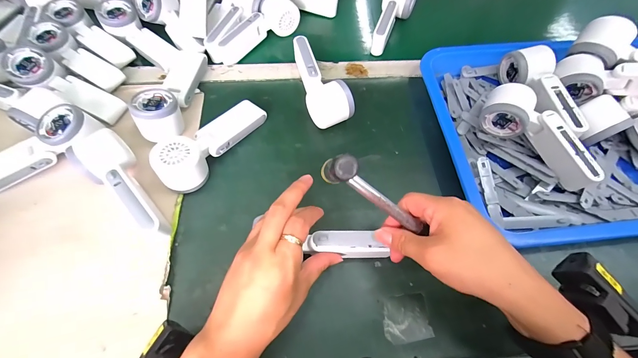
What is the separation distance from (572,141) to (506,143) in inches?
2.78

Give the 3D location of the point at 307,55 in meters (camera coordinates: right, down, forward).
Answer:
(-0.018, -0.192, 0.433)

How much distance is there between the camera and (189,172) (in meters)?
0.344

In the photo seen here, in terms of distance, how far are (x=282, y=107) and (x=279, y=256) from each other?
0.894ft

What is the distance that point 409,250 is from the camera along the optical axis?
10.45 inches

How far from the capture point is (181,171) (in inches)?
13.38

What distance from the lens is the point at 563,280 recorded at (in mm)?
248

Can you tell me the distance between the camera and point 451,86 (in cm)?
44.3

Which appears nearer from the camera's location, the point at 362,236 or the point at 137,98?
the point at 362,236

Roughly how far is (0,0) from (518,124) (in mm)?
905

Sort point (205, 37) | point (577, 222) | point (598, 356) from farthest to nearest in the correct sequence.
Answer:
point (205, 37) > point (577, 222) > point (598, 356)

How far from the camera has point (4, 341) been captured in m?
0.298

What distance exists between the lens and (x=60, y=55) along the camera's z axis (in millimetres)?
452

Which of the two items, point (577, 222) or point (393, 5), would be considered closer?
point (577, 222)

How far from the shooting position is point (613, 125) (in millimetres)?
384

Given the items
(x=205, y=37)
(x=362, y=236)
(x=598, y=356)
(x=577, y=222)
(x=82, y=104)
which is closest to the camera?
(x=598, y=356)

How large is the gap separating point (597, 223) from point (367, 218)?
0.924ft

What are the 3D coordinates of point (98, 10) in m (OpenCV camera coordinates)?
(-0.371, -0.284, 0.471)

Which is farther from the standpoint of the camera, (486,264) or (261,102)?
(261,102)

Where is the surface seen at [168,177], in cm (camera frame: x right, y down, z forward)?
(-18.4, -0.2, 34.3)

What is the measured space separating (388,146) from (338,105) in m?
0.096

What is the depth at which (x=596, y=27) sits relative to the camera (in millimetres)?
390

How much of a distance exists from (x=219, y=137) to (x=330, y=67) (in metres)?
0.227
